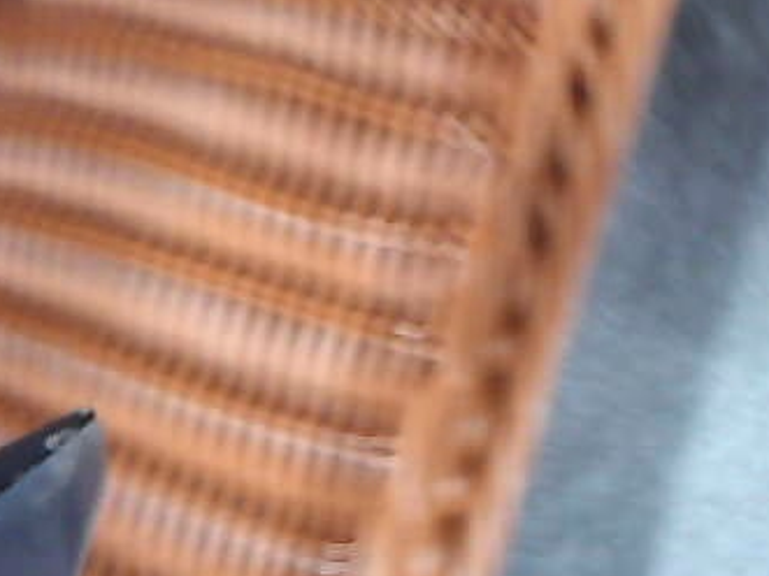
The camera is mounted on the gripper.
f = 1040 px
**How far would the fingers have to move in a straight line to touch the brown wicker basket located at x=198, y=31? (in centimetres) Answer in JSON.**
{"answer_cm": 13.3}

